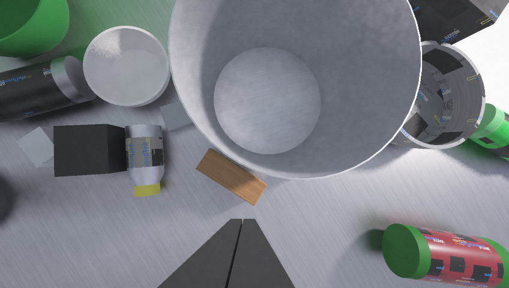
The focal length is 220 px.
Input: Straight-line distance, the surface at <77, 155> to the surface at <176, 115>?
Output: 115mm
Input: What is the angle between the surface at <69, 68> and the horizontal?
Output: 90°
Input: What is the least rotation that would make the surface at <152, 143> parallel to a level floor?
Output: 43°
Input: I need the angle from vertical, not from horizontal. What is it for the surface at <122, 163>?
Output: 0°
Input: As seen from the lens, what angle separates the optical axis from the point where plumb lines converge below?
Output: 6°
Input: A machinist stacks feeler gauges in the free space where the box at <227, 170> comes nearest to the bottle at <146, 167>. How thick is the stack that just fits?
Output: 44mm
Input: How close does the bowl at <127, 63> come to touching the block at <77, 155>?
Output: 25mm
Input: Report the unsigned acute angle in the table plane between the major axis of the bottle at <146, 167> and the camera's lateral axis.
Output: 86°
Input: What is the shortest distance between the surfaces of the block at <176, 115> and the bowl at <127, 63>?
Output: 10mm
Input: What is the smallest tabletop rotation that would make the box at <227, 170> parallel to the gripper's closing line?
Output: 33°
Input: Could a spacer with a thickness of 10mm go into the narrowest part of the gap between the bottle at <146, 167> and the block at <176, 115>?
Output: no
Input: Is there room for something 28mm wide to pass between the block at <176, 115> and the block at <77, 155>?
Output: yes
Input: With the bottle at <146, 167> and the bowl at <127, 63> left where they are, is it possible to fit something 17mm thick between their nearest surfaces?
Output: yes
